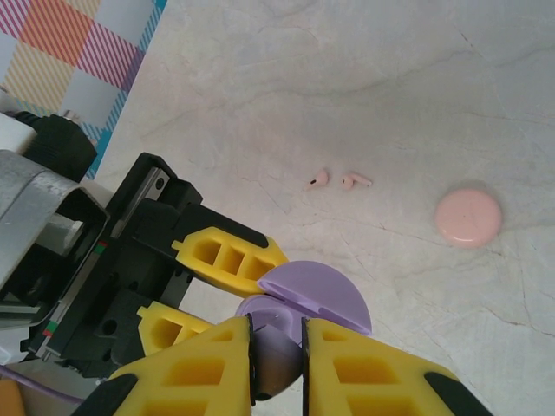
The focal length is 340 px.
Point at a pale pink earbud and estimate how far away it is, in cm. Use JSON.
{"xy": [349, 178], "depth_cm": 35.0}
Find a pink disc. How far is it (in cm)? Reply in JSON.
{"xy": [466, 214], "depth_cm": 27.5}
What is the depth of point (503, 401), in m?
0.259
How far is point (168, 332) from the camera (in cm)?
13.3
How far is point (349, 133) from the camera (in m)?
0.366
